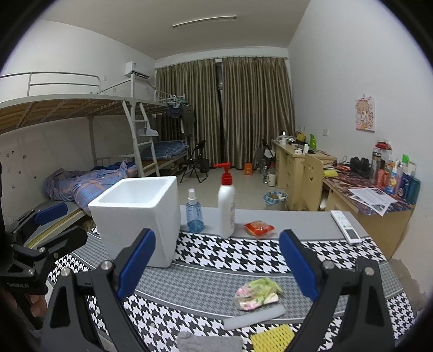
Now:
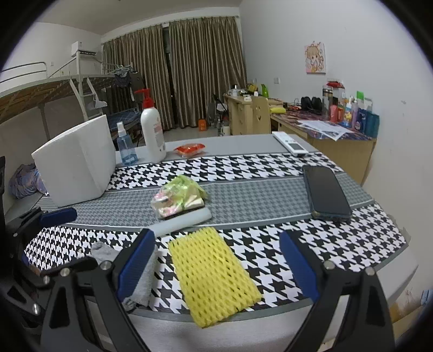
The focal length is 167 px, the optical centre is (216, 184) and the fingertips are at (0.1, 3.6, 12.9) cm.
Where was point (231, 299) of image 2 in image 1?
out of view
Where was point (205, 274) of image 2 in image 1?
out of view
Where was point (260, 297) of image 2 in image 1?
out of view
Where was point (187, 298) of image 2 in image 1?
out of view
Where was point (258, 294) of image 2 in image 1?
out of view
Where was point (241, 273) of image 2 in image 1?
out of view
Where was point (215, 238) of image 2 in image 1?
[289, 333]
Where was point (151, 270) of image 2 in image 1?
out of view
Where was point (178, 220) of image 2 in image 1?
[257, 315]
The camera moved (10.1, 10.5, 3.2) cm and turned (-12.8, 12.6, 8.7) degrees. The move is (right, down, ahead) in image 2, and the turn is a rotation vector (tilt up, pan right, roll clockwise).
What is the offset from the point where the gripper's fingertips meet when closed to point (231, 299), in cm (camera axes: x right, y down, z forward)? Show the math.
Same point in image 1: out of view, so can't triangulate
Depth by eye ≈ 12.9 cm
Right of the camera ≈ 1.4 cm
Down from the camera ≈ 10.8 cm
Offset = (right, down, depth) − fingertips = (1.4, 10.8, 12.9) − (0.1, 3.6, 12.9) = (1.3, 7.2, 0.0) cm
Between the fingers? no
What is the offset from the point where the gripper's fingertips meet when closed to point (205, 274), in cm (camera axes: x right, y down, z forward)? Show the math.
Same point in image 1: out of view, so can't triangulate
Depth by eye ≈ 15.4 cm
Right of the camera ≈ -1.1 cm
Down from the camera ≈ 9.3 cm
Offset = (right, down, depth) − fingertips = (-1.1, 9.3, 15.4) − (0.1, 3.6, 12.9) = (-1.2, 5.7, 2.5) cm
Between the fingers? no
